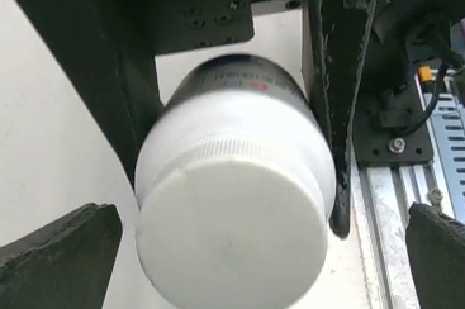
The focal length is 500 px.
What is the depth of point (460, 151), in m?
0.451
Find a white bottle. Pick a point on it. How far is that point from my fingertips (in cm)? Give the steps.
Where the fingertips would meet: pixel (259, 215), depth ≈ 14.9 cm
White bottle: pixel (235, 175), depth ≈ 9.9 cm
Ahead = object depth − fingertip depth = 9.9 − 14.9 = -5.0 cm
Right of the fingertips ≈ -0.5 cm
Down from the fingertips ≈ -1.4 cm
Distance = √(ahead² + right² + down²) = √((-5.0)² + (-0.5)² + (-1.4)²) = 5.2 cm
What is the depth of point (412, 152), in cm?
43.4
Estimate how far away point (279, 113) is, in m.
0.123
